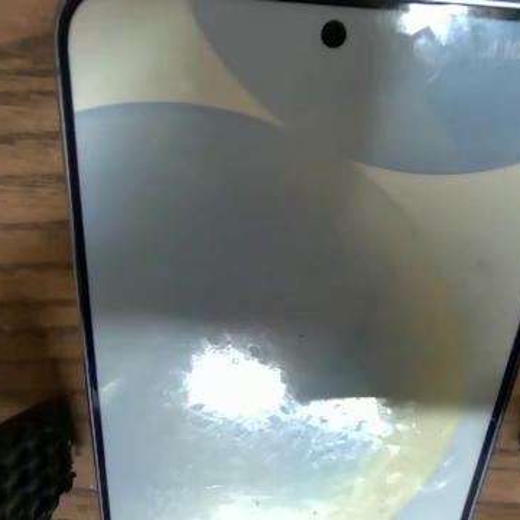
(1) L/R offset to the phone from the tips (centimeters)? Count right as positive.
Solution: +0.7
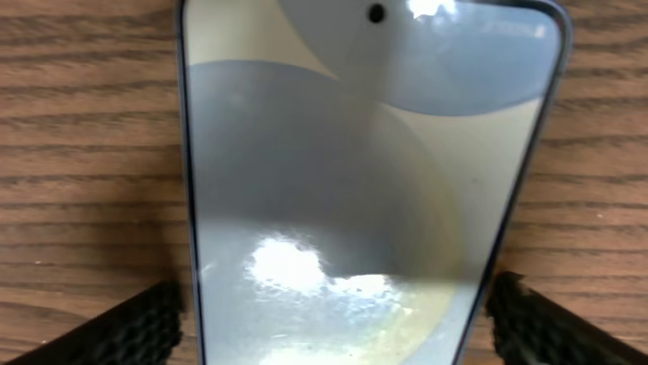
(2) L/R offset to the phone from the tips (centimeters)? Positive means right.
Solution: +1.0
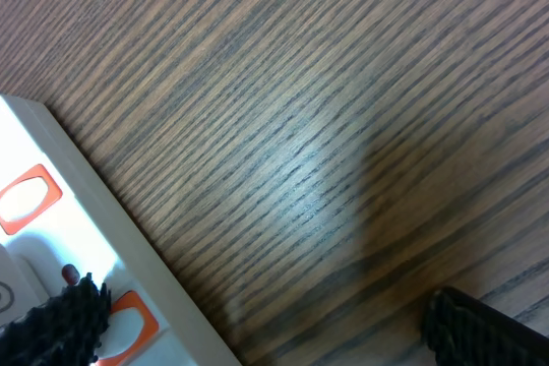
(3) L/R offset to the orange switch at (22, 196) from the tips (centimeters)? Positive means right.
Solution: -8.4
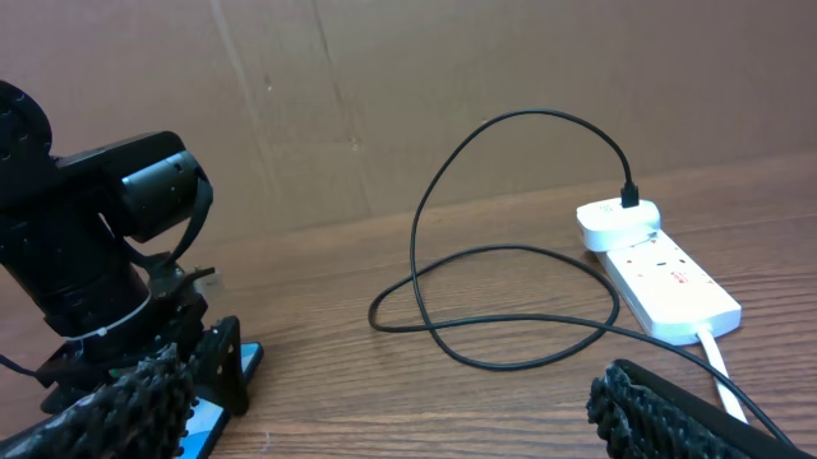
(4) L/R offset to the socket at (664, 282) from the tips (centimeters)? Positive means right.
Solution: +20.8
